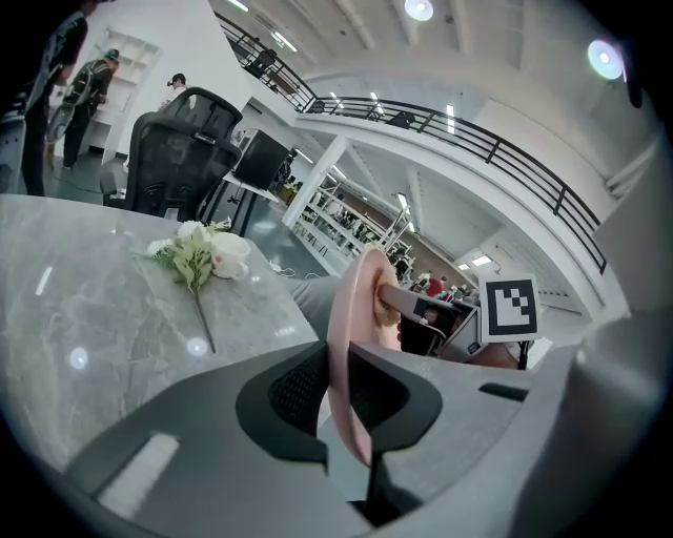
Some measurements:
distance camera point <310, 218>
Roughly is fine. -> 365cm.
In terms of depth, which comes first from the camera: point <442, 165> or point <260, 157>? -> The nearer one is point <260, 157>.
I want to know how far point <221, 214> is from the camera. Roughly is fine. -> Somewhere near 198cm.
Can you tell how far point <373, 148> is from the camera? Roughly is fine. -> Around 259cm.
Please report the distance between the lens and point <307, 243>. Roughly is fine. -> Estimated at 358cm.
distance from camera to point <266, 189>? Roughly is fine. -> Somewhere near 144cm.
